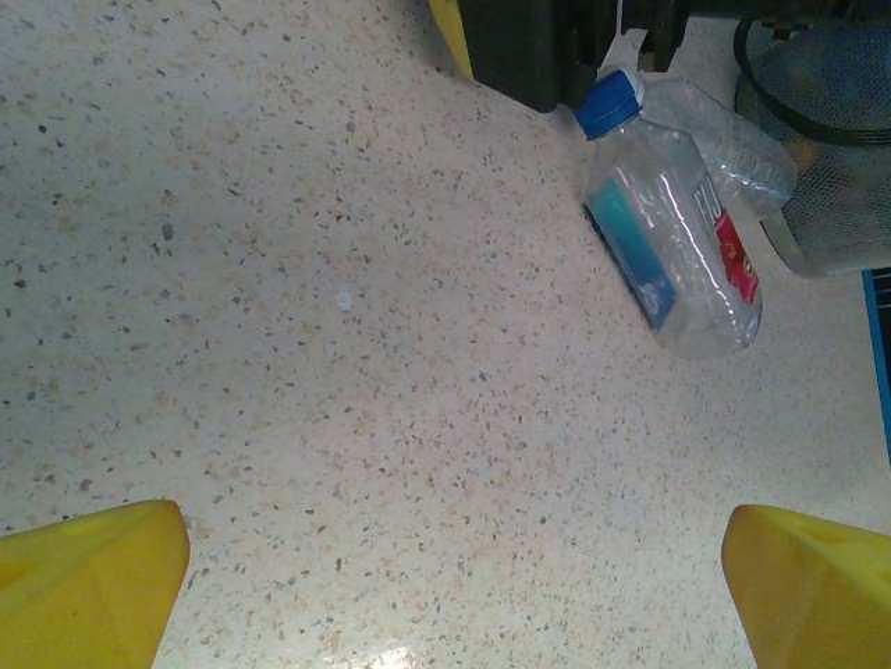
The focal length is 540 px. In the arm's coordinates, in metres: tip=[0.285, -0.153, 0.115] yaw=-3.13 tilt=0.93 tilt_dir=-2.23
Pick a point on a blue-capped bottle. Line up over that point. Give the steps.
Blue-capped bottle: pixel (663, 222)
Spot straight below the gripper: (248, 492)
Gap right in the image: about 0.186 m
Gap up in the image: about 0.128 m
Image right, in the arm's axes = (cos(yaw), sin(yaw)) = (cos(-3.13), sin(-3.13)) = (-1.000, -0.012)
Image up, in the arm's axes = (-sin(yaw), cos(yaw)) = (0.012, -1.000)
Move = gap right * image right + gap up * image up = 0.186 * (-1.000, -0.012) + 0.128 * (0.012, -1.000) = (-0.184, -0.130) m
Goal = tip + move = (0.285, -0.153) + (-0.184, -0.130) = (0.101, -0.283) m
Length of the move = sqrt((-0.184)^2 + (-0.130)^2) = 0.225 m
Lined up before moving (within 0.02 m)? 0.225 >= 0.02, so no
